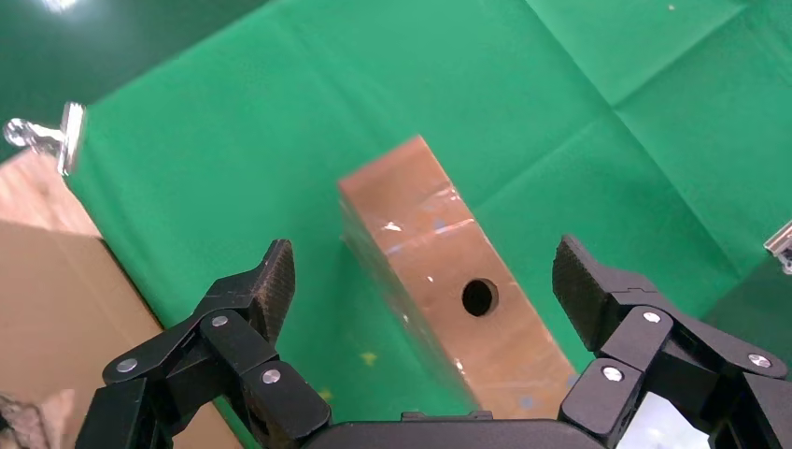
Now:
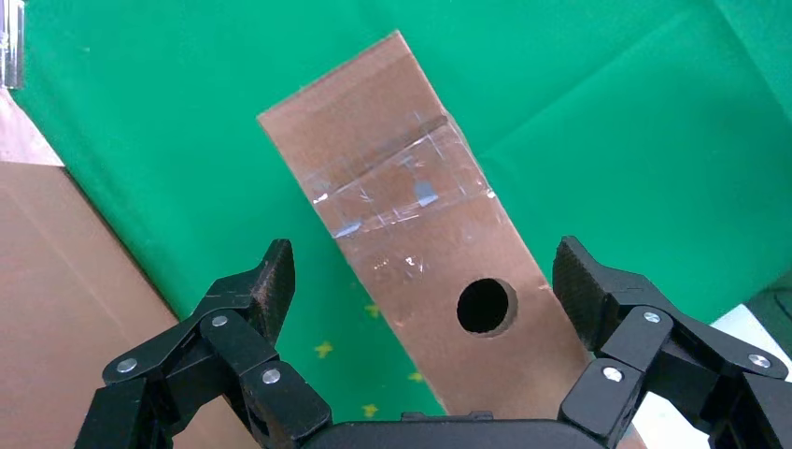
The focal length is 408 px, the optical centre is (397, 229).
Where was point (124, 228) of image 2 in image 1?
[149, 289]
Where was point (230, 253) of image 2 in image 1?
hidden
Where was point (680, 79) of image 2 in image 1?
[600, 165]
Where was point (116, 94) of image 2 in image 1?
[155, 176]
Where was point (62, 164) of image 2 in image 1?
[101, 236]
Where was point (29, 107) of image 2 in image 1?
[78, 187]
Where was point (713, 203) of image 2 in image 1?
[638, 258]
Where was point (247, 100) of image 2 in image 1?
[266, 181]
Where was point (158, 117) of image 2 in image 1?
[189, 194]
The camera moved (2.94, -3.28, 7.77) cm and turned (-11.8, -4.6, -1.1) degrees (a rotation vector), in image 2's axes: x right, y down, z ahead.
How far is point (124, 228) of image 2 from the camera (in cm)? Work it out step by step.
Same point in image 1: (149, 289)
Lens distortion: small
Corrected for the turn = (149, 289) rotated by (11.8, 4.6, 1.1) degrees = (193, 199)
Shift in x = 193 - 124 = 69 px
Pixels from centre = 193 - 397 = -204 px
Depth = (focal length × move right - pixels from centre × move ahead) / shift = (408 × 2.94 - (-204) × 7.77) / 69 = (1199.52 - (-1585.08)) / 69 = 2784.6 / 69 = 40.4 cm
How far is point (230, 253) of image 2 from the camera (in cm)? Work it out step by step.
Same point in image 1: hidden, so can't triangulate
Depth ≈ 40.0 cm
